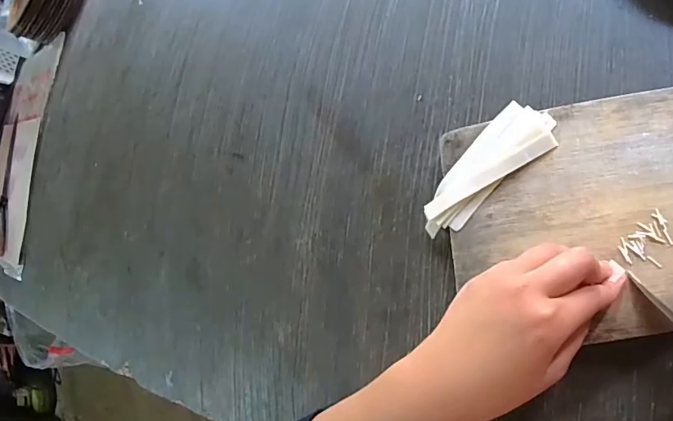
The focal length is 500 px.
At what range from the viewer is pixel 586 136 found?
296 mm

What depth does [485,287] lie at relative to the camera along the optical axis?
26.5cm

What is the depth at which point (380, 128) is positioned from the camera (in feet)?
1.319

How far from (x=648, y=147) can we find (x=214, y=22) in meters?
0.483

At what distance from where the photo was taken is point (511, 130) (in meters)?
0.317

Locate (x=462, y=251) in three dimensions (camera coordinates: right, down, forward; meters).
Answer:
(0.085, 0.028, 0.334)

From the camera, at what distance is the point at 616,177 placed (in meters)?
0.284

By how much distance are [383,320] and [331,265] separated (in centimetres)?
6.3

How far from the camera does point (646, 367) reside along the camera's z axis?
268mm

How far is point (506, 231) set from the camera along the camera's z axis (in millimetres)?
318

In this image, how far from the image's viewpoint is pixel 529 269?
0.836 ft

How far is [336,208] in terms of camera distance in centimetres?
40.9

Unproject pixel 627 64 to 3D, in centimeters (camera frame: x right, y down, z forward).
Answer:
(19.9, -10.8, 30.2)

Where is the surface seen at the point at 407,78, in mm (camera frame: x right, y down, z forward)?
(54, -106, 396)
